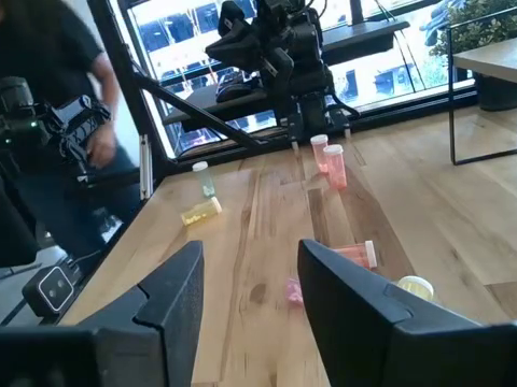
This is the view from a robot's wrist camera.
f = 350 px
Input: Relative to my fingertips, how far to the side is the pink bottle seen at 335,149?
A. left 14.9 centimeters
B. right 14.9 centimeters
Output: B.
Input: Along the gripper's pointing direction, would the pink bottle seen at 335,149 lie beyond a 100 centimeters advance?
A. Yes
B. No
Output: B.
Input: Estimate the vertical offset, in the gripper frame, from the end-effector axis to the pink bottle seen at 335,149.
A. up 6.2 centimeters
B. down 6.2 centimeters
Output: B.
